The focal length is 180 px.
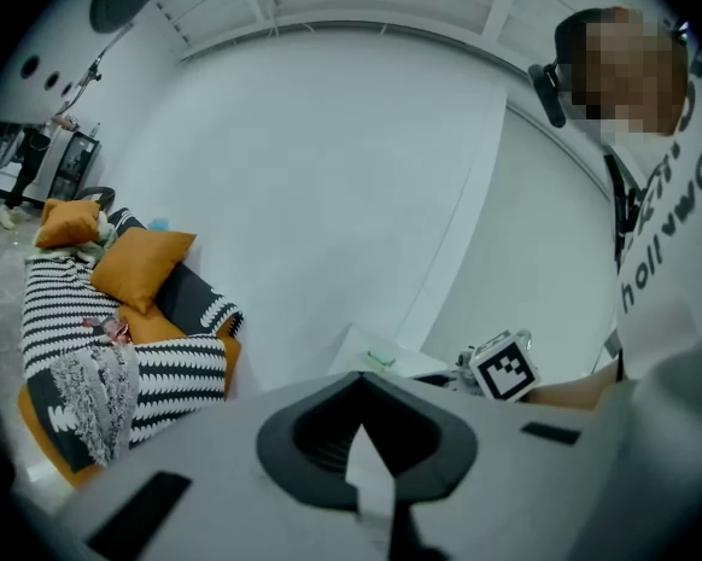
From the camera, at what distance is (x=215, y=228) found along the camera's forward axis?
2.203 ft

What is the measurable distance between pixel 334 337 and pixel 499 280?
782 mm

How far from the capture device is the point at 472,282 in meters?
0.72

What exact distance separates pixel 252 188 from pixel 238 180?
4.20 inches

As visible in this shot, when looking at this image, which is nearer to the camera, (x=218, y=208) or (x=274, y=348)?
(x=274, y=348)

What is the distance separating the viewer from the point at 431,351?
2.359ft

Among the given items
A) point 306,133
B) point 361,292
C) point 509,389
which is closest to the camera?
point 509,389

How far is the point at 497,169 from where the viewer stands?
0.72m

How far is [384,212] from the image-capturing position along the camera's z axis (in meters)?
0.60

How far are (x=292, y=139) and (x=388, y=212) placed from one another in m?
0.54

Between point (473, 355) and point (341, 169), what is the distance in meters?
0.70

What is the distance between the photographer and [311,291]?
0.61m

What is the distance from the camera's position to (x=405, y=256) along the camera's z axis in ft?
1.91

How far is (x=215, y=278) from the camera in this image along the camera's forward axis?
659 mm

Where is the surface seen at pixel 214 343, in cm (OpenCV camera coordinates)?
(-43.7, 19.7, 49.1)

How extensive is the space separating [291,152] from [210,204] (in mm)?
429

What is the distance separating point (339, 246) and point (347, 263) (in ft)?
0.21

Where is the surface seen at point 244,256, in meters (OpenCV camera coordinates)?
(-0.409, -0.093, 0.647)

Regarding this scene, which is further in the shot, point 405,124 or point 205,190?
point 205,190

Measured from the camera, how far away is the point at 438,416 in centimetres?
5.5

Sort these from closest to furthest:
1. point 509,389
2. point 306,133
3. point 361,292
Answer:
point 509,389 < point 361,292 < point 306,133

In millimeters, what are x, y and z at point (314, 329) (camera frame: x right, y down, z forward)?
(-125, 167, 601)

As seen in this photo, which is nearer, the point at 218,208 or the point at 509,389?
the point at 509,389
